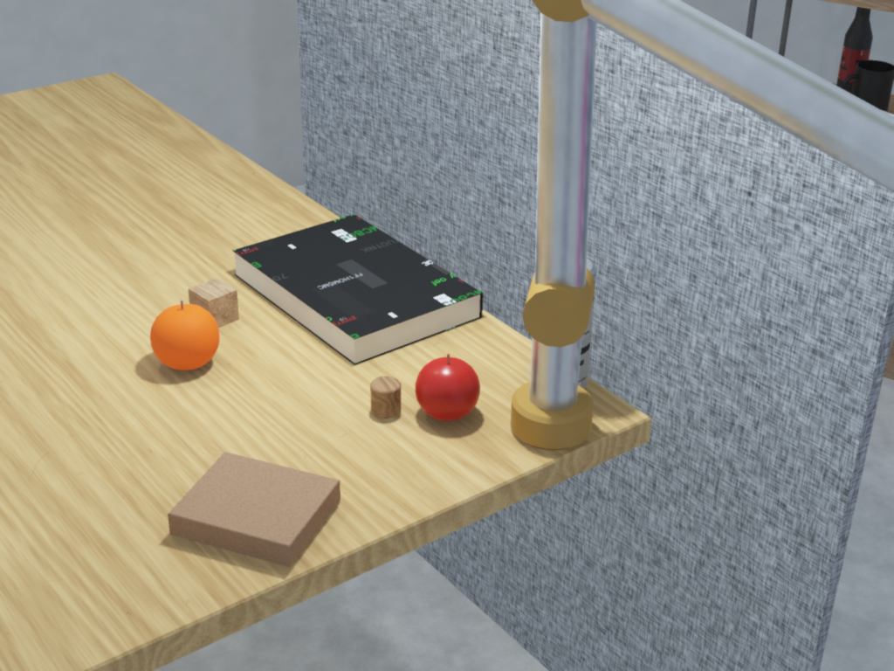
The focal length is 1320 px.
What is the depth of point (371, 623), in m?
2.303
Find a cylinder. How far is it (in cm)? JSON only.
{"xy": [386, 397], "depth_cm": 123.4}
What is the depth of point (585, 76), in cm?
104.6
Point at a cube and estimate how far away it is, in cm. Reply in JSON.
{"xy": [216, 300], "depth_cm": 137.3}
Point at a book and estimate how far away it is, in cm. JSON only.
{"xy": [357, 287], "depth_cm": 140.5}
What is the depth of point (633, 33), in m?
0.983
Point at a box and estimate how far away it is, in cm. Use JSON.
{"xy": [255, 508], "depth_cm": 108.8}
